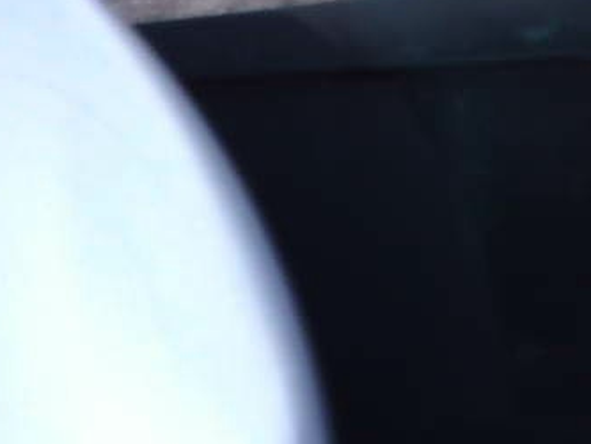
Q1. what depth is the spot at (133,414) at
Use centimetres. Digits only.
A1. 15.0

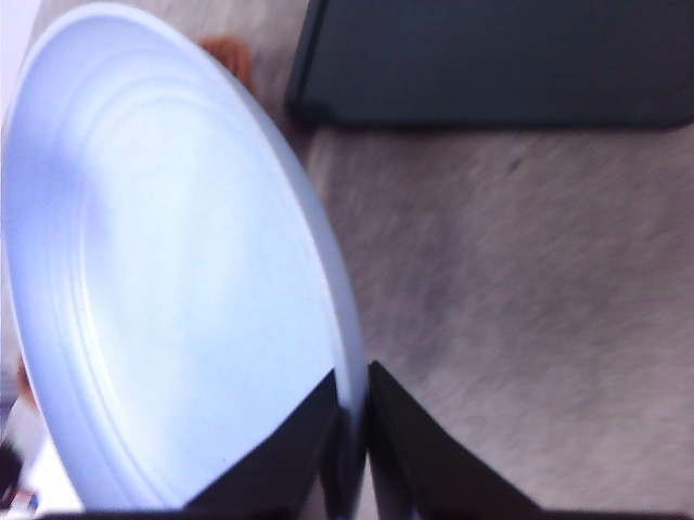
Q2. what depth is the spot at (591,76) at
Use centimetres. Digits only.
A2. 24.3

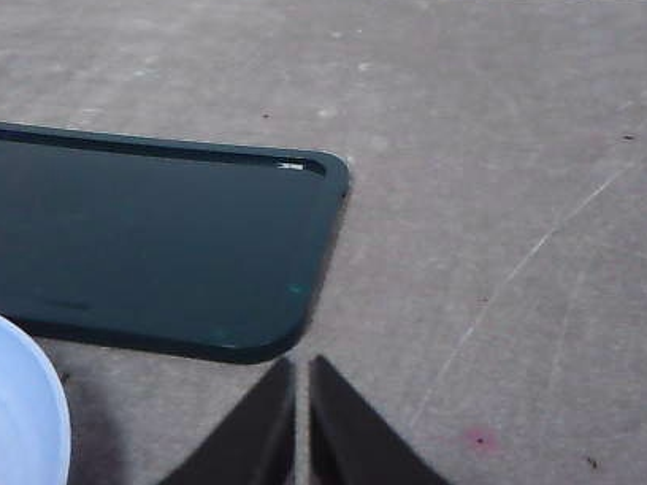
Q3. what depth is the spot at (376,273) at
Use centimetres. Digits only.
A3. 33.7

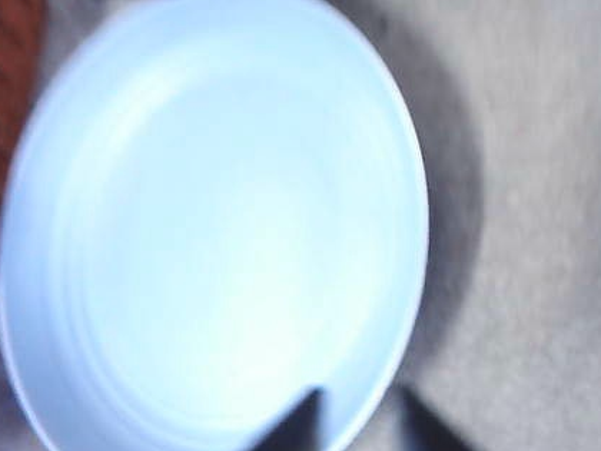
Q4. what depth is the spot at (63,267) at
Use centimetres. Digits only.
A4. 29.8

